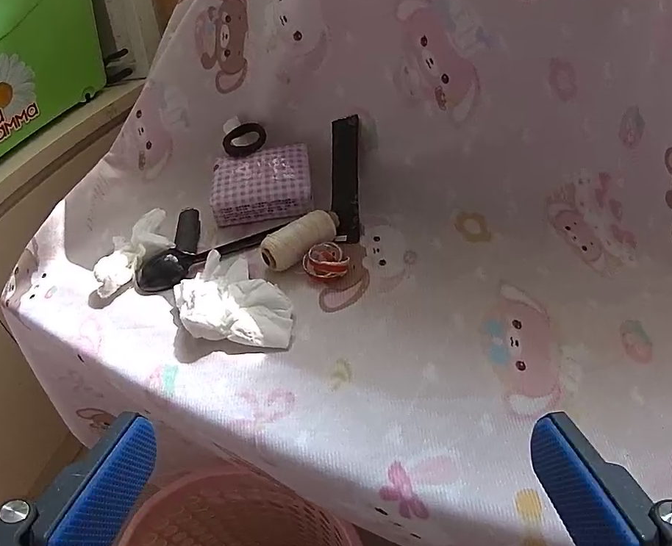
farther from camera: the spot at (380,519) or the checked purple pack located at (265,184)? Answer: the checked purple pack located at (265,184)
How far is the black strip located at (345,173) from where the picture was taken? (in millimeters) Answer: approximately 315 millimeters
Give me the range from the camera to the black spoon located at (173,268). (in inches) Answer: approximately 11 inches
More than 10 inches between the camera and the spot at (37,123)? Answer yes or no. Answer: yes
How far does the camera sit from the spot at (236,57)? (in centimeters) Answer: approximately 34 centimeters
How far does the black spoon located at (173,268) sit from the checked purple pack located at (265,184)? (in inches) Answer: approximately 3 inches
